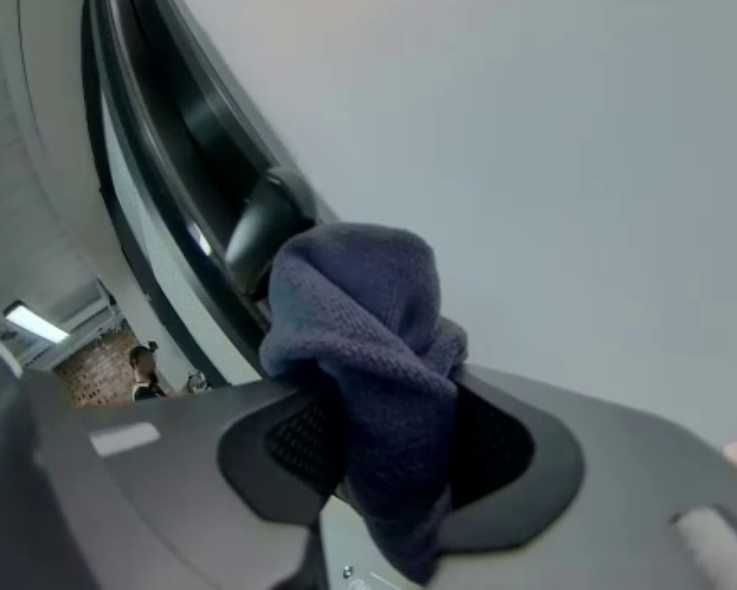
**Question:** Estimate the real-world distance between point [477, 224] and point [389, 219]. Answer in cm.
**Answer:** About 5.1 cm

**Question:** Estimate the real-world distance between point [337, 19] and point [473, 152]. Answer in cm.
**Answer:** About 10.6 cm

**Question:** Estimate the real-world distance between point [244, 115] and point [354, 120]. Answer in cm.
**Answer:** About 9.1 cm

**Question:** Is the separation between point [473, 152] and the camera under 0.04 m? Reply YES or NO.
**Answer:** NO

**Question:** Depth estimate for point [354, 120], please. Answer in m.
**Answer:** About 0.120 m

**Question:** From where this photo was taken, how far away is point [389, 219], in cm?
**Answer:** About 14.3 cm

